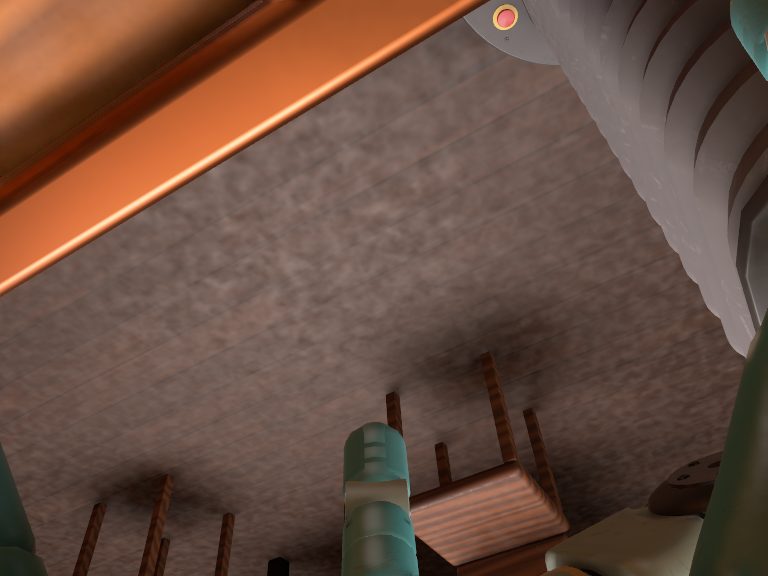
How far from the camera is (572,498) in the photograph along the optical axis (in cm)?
289.9

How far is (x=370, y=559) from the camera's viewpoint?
142 mm

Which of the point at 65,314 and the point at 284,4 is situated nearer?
the point at 284,4

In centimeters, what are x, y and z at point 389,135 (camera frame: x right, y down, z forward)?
(1.4, -38.9, 164.3)

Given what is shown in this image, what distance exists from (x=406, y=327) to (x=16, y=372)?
1318mm

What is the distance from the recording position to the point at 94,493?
267.4cm

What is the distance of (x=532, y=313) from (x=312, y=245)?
2.488 ft

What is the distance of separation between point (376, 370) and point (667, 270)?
3.286 feet

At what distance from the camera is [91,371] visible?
85.69 inches

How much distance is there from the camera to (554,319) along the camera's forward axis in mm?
2122

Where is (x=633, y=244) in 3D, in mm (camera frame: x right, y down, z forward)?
(747, -130, 1925)

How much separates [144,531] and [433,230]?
2.048m

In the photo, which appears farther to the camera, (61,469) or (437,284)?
(61,469)

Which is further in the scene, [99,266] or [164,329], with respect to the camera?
[164,329]

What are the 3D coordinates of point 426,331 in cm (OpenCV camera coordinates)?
(14.1, 14.4, 212.9)

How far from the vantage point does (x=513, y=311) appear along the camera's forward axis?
208.8cm

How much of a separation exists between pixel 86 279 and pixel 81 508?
1.343m

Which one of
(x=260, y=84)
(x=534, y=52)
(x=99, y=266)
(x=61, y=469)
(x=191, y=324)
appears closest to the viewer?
(x=260, y=84)

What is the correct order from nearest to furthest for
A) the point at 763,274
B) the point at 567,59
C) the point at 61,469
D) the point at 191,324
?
the point at 763,274 → the point at 567,59 → the point at 191,324 → the point at 61,469

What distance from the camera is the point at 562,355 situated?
2244mm

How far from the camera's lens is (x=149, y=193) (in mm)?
455

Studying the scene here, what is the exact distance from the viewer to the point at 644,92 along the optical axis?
476 mm

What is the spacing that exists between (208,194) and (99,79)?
1.329m
